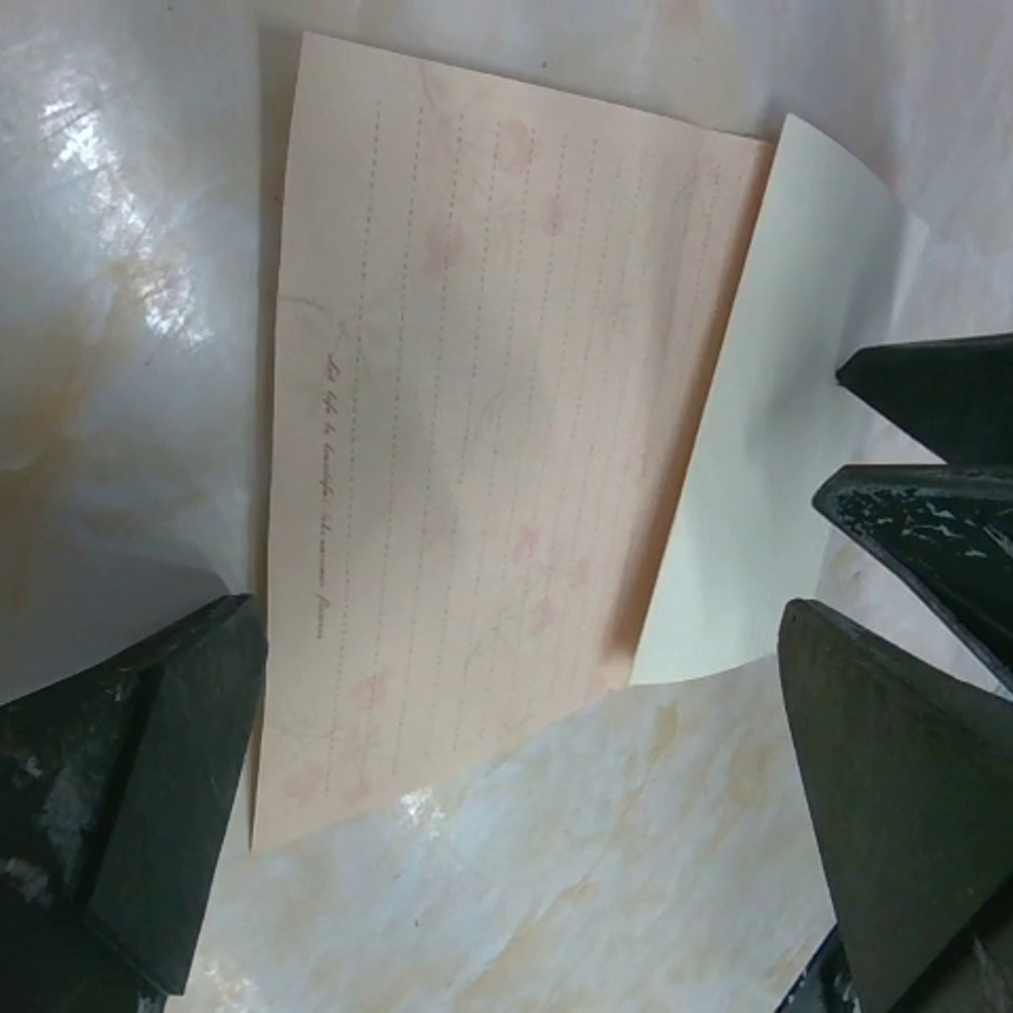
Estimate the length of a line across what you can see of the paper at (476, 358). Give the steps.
Physical span ~ 14.4 cm
Edges: (373, 802), (539, 89)
Span in the image = sqrt((539 - 373)**2 + (802 - 89)**2) = 732 px
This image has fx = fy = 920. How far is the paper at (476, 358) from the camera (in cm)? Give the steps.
Depth = focal length * physical span / span in the image = 920 * 14.4 / 732 = 18.1 cm
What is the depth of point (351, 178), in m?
0.14
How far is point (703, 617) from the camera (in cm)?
26.3
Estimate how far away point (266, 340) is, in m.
0.14
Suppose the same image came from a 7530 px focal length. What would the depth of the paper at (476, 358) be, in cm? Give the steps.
Depth = focal length * physical span / span in the image = 7530 * 14.4 / 732 = 148.1 cm
